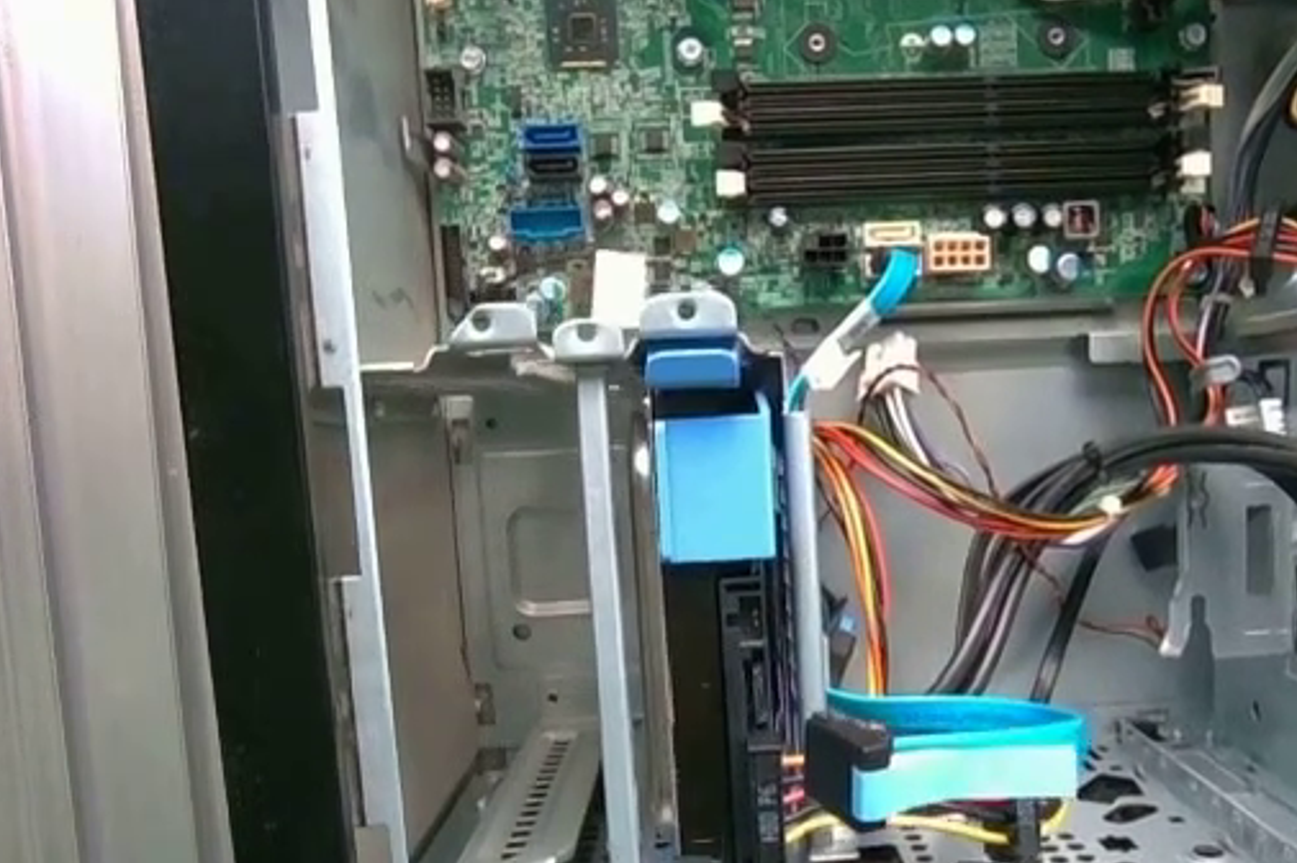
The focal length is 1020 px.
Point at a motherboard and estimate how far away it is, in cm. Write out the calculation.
Pixel: (743, 96)
Endpoints: (427, 110), (1190, 110)
Apparent span = 1190 - 427 = 763 px
Physical span ≈ 23.8 cm
Distance = focal length · physical span / apparent span = 1020 · 23.8 / 763 = 31.8 cm
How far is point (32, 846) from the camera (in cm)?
35.5
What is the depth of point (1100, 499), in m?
0.304
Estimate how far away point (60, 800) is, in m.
0.354
